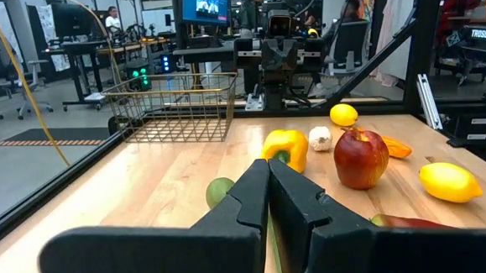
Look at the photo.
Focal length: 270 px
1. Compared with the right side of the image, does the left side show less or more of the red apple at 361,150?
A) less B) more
A)
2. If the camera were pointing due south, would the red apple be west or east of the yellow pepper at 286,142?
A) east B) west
B)
